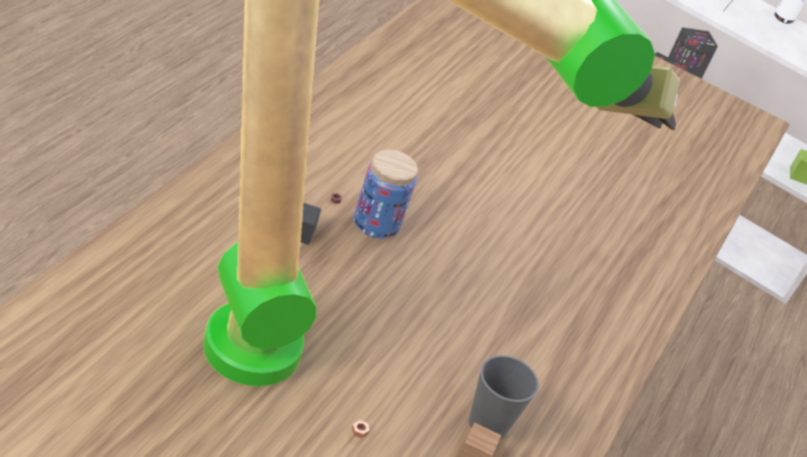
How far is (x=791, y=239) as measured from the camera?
136.96 inches

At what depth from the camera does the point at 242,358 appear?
5.088 ft

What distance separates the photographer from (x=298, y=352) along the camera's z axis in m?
1.584

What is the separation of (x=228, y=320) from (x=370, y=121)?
0.596 meters

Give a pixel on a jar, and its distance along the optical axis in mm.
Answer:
[385,194], 1786 mm

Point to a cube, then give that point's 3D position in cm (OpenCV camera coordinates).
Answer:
[480,443], at (9.8, 27.5, 154.1)

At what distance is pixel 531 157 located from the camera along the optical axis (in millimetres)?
2116

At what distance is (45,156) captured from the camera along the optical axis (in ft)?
9.624

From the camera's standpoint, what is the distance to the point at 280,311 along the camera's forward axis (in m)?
1.493

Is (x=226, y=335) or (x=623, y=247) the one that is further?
(x=623, y=247)

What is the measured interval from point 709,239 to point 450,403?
672mm

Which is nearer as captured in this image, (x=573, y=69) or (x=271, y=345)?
(x=573, y=69)

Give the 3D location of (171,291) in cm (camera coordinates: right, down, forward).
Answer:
(-31.9, 8.7, 165.6)

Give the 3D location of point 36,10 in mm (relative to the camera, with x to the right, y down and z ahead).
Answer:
(-1032, -612, 3378)

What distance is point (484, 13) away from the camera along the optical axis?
125.4 centimetres

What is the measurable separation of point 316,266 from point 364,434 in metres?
0.316

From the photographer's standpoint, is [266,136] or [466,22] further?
[466,22]

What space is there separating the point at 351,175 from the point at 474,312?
1.083 feet

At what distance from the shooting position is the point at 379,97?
2136 mm
